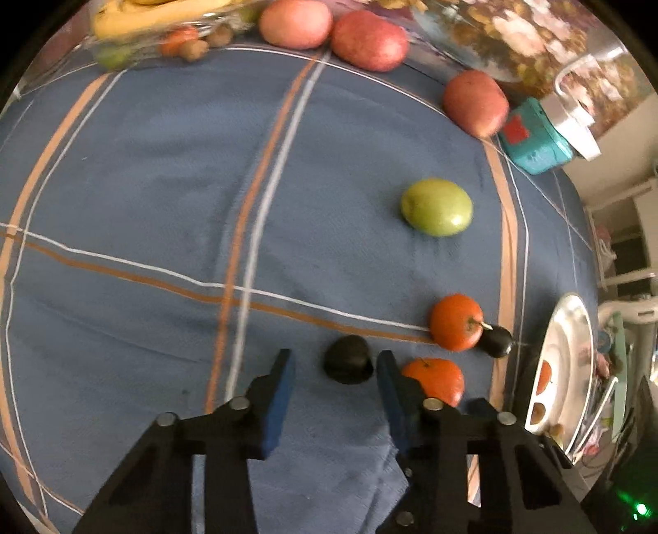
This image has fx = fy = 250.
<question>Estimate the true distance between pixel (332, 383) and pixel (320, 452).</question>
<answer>I get 0.044 m.</answer>
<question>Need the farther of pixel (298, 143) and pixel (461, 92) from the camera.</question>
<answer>My answer is pixel (461, 92).</answer>
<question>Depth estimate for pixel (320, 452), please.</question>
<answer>That's 0.122 m.</answer>
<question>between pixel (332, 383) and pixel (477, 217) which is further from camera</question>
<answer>I think pixel (477, 217).</answer>
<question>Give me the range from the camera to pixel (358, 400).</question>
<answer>The depth is 0.134 m.</answer>
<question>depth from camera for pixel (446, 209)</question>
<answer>It's 0.136 m away.</answer>
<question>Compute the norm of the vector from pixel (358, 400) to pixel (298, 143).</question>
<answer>It's about 0.163 m.</answer>
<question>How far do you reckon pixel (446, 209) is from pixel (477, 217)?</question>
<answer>About 0.071 m, straight-line.</answer>
